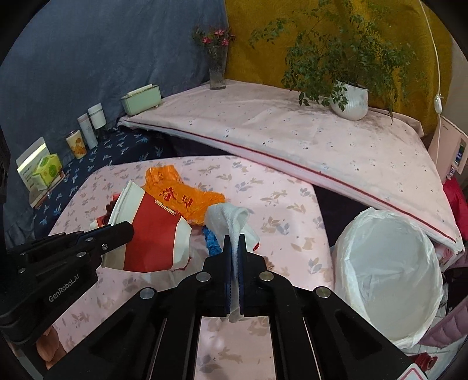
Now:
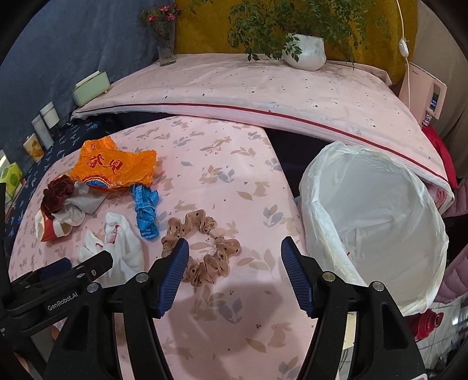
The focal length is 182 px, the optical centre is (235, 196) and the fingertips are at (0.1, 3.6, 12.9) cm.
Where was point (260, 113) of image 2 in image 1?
[312, 172]
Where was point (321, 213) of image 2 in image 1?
[349, 269]
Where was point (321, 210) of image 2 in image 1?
[349, 267]
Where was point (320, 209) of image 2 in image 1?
[349, 266]
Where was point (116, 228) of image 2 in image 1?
[189, 259]
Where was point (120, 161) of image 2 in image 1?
[190, 197]
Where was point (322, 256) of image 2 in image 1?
[344, 299]
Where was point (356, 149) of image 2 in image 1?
[383, 214]
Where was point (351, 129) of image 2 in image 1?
[382, 195]
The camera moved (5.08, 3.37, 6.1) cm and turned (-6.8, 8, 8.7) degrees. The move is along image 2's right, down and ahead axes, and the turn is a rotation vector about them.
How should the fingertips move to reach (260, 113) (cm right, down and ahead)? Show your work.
In image 1: (312, 172)
Lens distortion: too large to triangulate
Estimated depth ≈ 28.4 cm
Right of the camera ≈ 4.4 cm
Down from the camera ≈ -14.1 cm
Offset = (right, down, depth) - fingertips = (4.4, -14.1, 28.4) - (0.1, 3.6, 12.9) = (4.3, -17.7, 15.5) cm
Between the fingers? no
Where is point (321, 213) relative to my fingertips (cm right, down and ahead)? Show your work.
In image 1: (349, 269)
Lens distortion: too large to triangulate
Estimated depth ≈ 15.6 cm
Right of the camera ≈ 8.0 cm
Down from the camera ≈ 1.6 cm
Offset = (right, down, depth) - fingertips = (8.0, 1.6, 15.6) - (0.1, 3.6, 12.9) = (7.9, -2.0, 2.7) cm
Between the fingers? no
